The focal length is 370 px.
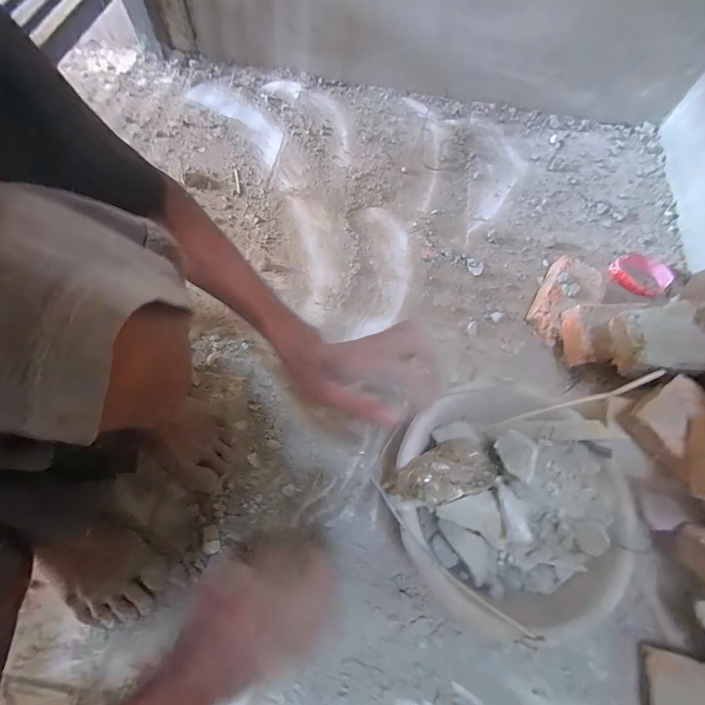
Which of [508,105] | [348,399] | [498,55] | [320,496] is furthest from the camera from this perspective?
[508,105]

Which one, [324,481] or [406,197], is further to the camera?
[406,197]

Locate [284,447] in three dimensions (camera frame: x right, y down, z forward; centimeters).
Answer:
(-9.8, 13.7, 53.8)

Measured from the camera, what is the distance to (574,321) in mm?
563

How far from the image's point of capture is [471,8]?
72.9cm

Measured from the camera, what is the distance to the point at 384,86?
2.954ft

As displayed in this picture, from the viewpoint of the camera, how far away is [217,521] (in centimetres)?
48.7

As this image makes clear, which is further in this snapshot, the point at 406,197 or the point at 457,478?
the point at 406,197

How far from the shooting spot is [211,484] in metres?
0.508

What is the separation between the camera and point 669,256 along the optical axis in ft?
2.324

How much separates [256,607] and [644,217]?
93.9 cm

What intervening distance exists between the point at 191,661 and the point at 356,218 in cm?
68.4

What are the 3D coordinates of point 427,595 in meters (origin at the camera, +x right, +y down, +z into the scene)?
(0.092, 0.297, 0.455)

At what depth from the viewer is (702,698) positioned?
492 mm

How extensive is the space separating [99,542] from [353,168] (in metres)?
0.777

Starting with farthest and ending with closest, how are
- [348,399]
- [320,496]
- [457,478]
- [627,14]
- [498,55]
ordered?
[498,55]
[627,14]
[348,399]
[320,496]
[457,478]

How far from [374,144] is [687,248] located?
0.660m

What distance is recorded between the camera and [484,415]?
452 mm

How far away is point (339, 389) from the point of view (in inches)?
22.75

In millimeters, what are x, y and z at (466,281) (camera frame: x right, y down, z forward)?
(207, -129, 672)

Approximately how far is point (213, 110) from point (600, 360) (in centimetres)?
92.8

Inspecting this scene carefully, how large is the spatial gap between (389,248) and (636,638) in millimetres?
662

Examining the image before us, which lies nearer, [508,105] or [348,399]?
[348,399]
